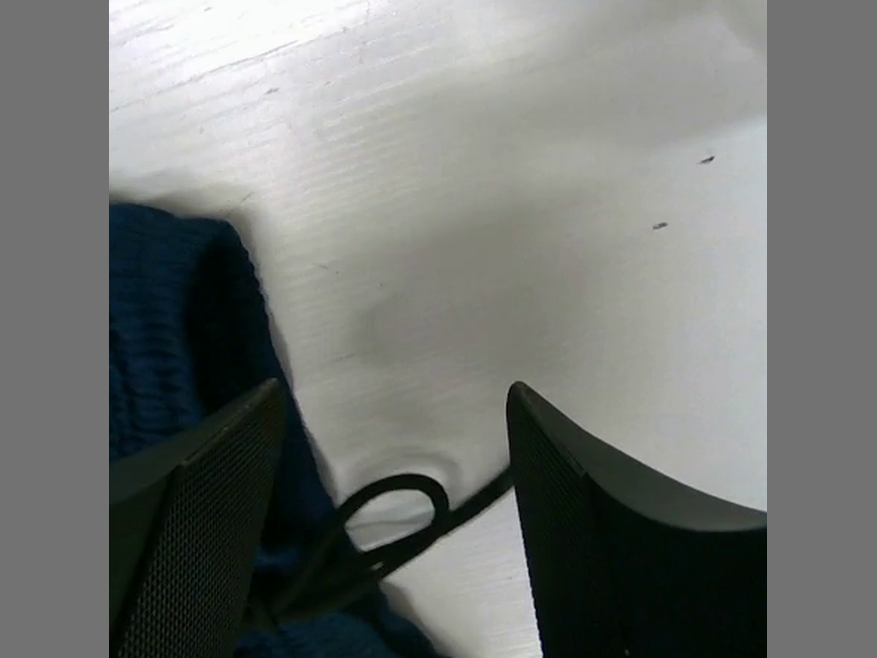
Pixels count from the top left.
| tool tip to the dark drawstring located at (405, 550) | 4.1 inches |
